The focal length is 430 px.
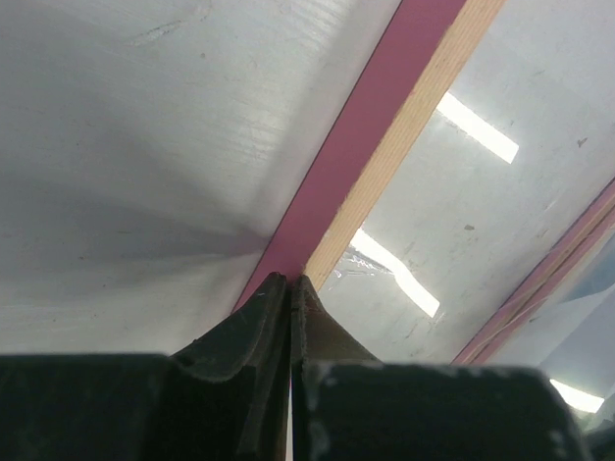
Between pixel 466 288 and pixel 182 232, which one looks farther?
pixel 466 288

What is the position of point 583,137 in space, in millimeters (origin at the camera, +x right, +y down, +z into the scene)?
(169, -57, 259)

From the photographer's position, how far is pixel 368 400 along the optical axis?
0.103 ft

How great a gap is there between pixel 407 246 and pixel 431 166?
0.168 feet

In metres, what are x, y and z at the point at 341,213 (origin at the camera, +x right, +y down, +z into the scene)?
(0.012, -0.006, 0.143)

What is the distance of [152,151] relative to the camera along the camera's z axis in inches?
4.33

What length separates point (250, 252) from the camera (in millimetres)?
156

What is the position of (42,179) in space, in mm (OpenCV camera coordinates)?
(-62, -12, 99)

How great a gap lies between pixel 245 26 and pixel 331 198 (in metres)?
0.06

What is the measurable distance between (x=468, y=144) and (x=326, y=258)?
0.300 feet

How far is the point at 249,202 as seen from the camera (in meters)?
0.14

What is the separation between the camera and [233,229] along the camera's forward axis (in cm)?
14.4

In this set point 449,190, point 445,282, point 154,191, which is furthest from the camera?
point 445,282

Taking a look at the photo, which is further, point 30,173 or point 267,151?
point 267,151

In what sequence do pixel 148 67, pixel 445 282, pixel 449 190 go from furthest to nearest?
1. pixel 445 282
2. pixel 449 190
3. pixel 148 67

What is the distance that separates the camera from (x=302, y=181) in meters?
0.15

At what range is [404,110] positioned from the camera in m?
0.13

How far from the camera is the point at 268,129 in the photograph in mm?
126

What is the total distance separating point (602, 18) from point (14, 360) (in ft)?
0.80

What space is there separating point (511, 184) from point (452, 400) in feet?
0.80

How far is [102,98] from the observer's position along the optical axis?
95mm

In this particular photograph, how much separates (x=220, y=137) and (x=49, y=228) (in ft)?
0.16

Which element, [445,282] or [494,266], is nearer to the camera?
[445,282]
